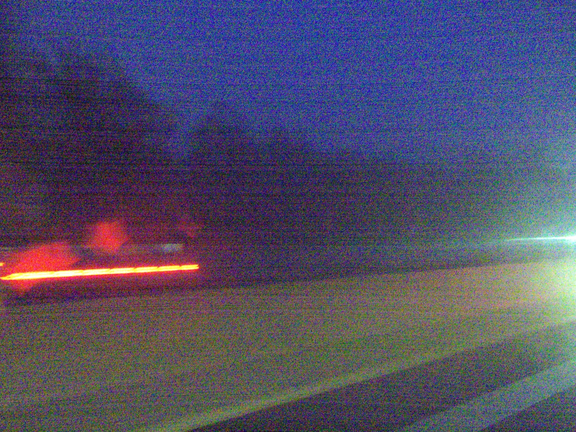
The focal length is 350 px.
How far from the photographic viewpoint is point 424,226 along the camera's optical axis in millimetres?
54266

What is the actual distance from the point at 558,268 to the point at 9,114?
65.2 ft

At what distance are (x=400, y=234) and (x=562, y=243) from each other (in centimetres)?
4163

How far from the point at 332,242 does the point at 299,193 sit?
29.8 feet

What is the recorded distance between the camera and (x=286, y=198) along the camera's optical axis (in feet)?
159

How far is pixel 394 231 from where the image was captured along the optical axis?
4975cm

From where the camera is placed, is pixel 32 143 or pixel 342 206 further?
pixel 342 206

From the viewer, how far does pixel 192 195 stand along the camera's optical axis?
40142 mm

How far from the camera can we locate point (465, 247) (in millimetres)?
7224

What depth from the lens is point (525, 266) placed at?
18.5 feet

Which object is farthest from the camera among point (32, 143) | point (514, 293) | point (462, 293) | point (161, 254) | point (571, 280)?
point (161, 254)

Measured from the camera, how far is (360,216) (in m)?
47.8

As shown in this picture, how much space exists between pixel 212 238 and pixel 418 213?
108ft

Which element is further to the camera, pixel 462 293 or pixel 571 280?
pixel 571 280

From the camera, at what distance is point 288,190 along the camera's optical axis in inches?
1893

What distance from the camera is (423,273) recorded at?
4.36m

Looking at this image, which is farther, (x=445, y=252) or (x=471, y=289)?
(x=445, y=252)

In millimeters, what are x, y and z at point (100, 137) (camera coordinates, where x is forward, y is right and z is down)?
(41530, -22349, -8961)

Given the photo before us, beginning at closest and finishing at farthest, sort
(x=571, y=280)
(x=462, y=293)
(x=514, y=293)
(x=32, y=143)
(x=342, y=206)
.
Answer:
1. (x=462, y=293)
2. (x=514, y=293)
3. (x=571, y=280)
4. (x=32, y=143)
5. (x=342, y=206)

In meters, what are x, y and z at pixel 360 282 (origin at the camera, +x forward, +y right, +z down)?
(3.77, 0.76, 0.67)

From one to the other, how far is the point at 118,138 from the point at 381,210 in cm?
3414

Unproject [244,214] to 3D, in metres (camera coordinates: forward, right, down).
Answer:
(39.06, -4.79, -0.22)

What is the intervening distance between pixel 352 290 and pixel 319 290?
42 centimetres
